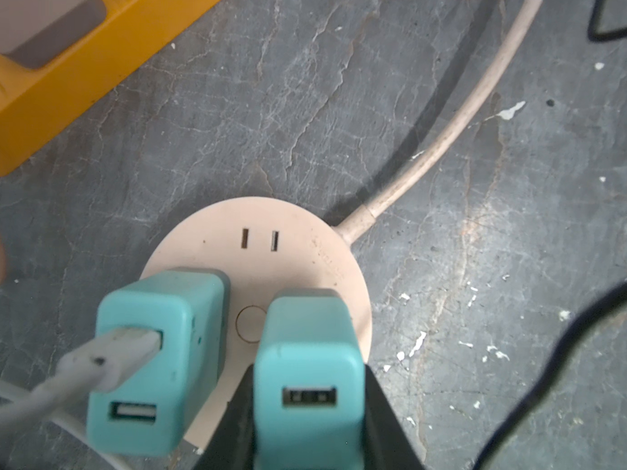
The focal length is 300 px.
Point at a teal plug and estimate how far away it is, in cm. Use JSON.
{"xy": [308, 372], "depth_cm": 6.8}
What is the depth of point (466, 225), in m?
0.16
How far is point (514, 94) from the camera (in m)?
0.16
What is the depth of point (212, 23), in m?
0.16
